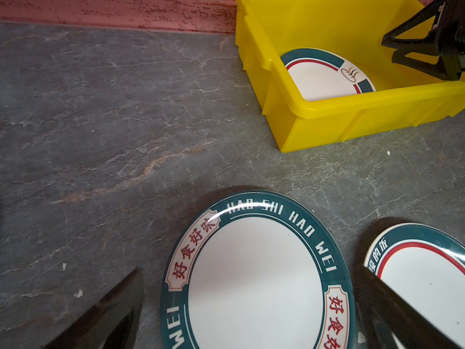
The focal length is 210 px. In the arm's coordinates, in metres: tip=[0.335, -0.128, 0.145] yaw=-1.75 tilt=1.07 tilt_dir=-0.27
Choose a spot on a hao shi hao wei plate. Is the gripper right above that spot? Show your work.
Hao shi hao wei plate: pixel (254, 282)
Where the gripper would land: (227, 295)
Offset right in the image ≈ 0.025 m
Offset up in the image ≈ 0.011 m
Image right, in the arm's axes = (cos(yaw), sin(yaw)) = (cos(-1.75), sin(-1.75)) = (-0.178, -0.984)
Image up, in the arm's axes = (-sin(yaw), cos(yaw)) = (0.984, -0.178)
Move = offset right × image right + offset up × image up = 0.025 × (-0.178, -0.984) + 0.011 × (0.984, -0.178) = (0.006, -0.027) m
New position = tip + move = (0.335, -0.128) + (0.006, -0.027) = (0.341, -0.155) m
Length of the move = √(0.006² + (-0.027)²) = 0.028 m
Lined up (within 0.02 m)? 0.028 ≥ 0.02, so no
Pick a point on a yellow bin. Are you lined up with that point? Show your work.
Yellow bin: pixel (326, 125)
Where the gripper would land: (227, 295)
Offset right in the image ≈ 0.106 m
Offset up in the image ≈ 0.166 m
Image right, in the arm's axes = (cos(yaw), sin(yaw)) = (cos(-1.75), sin(-1.75)) = (-0.178, -0.984)
Image up, in the arm's axes = (-sin(yaw), cos(yaw)) = (0.984, -0.178)
Move = offset right × image right + offset up × image up = 0.106 × (-0.178, -0.984) + 0.166 × (0.984, -0.178) = (0.144, -0.134) m
New position = tip + move = (0.335, -0.128) + (0.144, -0.134) = (0.479, -0.262) m
Length of the move = √(0.144² + (-0.134)²) = 0.197 m
Lined up (within 0.02 m)? 0.197 ≥ 0.02, so no
